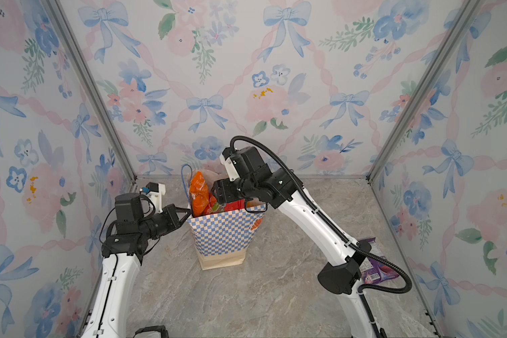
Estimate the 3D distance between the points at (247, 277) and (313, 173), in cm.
64.5
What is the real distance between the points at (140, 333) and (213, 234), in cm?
32.7
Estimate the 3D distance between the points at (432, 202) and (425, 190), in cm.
5.1
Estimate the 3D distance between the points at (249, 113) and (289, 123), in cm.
17.6
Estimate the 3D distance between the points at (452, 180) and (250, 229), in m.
0.666
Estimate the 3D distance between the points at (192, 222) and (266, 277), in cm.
36.1
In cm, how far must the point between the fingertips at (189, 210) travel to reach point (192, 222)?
4.1
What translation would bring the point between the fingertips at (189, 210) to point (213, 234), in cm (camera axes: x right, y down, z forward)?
6.9, 7.6, 2.3
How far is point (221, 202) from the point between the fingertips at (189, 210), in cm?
12.3
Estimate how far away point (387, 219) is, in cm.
113.3
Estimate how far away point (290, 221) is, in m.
1.075
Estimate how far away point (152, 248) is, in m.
0.670
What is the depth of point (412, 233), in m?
0.979
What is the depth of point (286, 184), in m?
0.544
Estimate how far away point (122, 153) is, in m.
1.123
